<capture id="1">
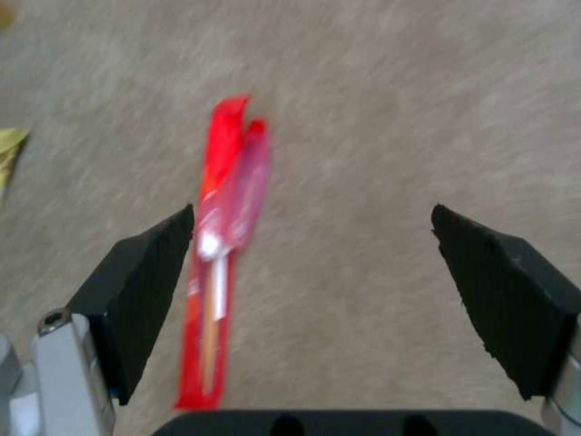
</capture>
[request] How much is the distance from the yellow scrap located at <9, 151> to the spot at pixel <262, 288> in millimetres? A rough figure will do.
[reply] Around 364 mm
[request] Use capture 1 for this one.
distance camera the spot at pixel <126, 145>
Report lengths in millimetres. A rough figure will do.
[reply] Around 370 mm
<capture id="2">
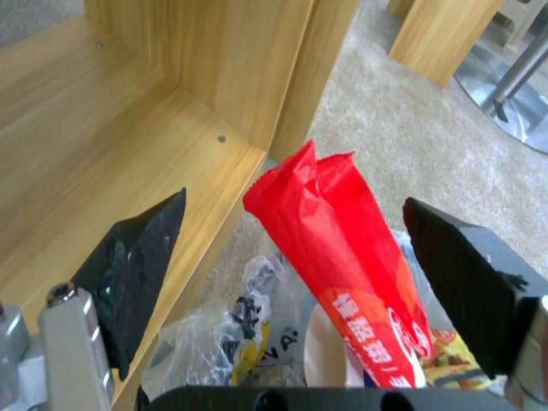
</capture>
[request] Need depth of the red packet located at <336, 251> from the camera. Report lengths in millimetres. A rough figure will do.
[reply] Around 169 mm
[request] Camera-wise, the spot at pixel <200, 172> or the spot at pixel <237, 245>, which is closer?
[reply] The spot at pixel <200, 172>
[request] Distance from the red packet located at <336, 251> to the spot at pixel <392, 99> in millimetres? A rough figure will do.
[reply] Around 829 mm
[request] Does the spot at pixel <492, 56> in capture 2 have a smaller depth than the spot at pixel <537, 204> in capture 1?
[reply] No
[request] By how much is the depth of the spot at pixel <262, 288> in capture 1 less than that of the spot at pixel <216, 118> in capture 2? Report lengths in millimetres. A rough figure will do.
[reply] 174 mm
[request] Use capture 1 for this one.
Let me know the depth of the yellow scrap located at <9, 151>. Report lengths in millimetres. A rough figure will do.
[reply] Around 374 mm
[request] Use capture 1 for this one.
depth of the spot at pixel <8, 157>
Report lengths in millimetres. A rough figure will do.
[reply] Around 374 mm
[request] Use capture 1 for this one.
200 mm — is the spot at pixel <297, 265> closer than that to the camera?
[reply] No
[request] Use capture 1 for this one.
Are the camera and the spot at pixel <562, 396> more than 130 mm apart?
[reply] No
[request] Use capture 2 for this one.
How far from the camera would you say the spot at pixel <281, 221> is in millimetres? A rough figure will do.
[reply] Around 175 mm
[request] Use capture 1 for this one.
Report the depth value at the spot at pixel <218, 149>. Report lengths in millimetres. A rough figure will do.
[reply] Around 290 mm
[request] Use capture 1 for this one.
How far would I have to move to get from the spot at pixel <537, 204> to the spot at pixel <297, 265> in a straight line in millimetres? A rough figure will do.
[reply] Around 228 mm
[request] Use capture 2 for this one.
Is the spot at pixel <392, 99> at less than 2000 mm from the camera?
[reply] Yes
